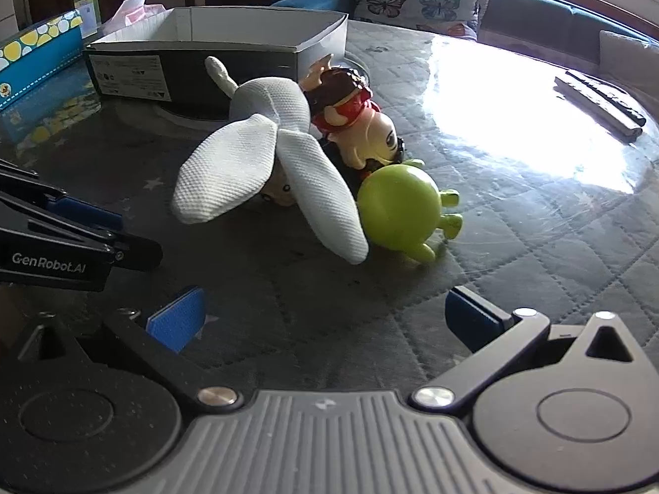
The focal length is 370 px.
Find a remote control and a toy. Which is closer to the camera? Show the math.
Remote control: pixel (583, 96), depth ≈ 40.9 cm
Toy: pixel (401, 204), depth ≈ 18.4 cm
Comparison: 18.4 < 40.9
Closer to the camera: toy
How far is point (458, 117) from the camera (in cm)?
33.2
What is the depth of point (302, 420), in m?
0.051
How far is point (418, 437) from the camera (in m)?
0.046
